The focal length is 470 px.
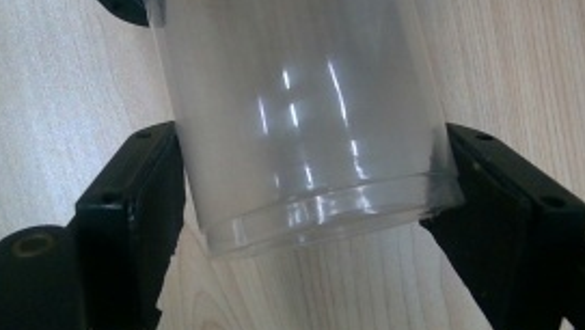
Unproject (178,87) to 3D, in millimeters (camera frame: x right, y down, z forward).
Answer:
(-22, -15, 89)

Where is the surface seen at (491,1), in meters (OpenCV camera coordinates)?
(0.088, -0.073, 0.211)

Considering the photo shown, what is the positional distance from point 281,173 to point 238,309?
15.5cm

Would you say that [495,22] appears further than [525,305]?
Yes

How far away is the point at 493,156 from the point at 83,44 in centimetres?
16.1

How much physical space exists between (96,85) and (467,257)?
0.157 meters

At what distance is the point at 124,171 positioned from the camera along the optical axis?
7.7 cm

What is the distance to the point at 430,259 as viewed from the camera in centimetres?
23.0

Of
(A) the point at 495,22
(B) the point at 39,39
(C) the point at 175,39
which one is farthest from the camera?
(A) the point at 495,22

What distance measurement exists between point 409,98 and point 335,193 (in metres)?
0.021

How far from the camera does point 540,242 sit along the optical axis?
73mm

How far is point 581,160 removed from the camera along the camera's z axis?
0.234 metres

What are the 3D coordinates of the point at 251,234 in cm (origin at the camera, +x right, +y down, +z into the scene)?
(-0.7, 1.2, 8.1)

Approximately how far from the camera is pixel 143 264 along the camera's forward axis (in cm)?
7.4

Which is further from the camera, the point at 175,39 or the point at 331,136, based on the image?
the point at 175,39

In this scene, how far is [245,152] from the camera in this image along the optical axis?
0.080m

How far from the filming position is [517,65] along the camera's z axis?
0.718ft

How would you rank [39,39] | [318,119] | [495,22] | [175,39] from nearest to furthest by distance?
[318,119]
[175,39]
[39,39]
[495,22]

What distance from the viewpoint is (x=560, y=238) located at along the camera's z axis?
0.239 feet

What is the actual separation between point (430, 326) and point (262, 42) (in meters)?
0.200

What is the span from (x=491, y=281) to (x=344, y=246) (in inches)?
5.49

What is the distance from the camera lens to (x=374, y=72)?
0.080 m

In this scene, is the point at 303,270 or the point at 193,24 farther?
the point at 303,270
